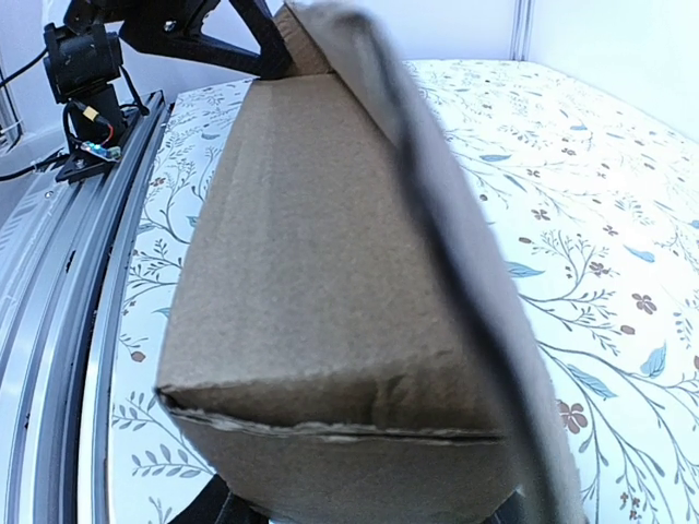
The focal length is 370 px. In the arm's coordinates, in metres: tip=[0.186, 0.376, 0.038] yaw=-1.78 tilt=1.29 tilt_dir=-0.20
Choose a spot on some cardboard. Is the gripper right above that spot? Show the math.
Cardboard: at (319, 376)
Where the gripper would land: (355, 451)
Error right in the image ≈ -0.003 m
Error up in the image ≈ -0.012 m (measured parallel to the ground, though from here the point appears above the landing spot)
Image right, in the arm's axes = (cos(yaw), sin(yaw)) = (cos(-1.78), sin(-1.78)) = (-0.208, -0.978)
Image up, in the arm's axes = (-sin(yaw), cos(yaw)) = (0.978, -0.208)
Move = error right · image right + error up · image up = -0.003 · (-0.208, -0.978) + (-0.012) · (0.978, -0.208) = (-0.011, 0.005) m
Target = tip + move = (0.186, 0.376) + (-0.011, 0.005) = (0.175, 0.381) m
Length of the move = √((-0.011)² + 0.005²) = 0.012 m
Lined up (within 0.02 m)? 0.012 < 0.02, so yes
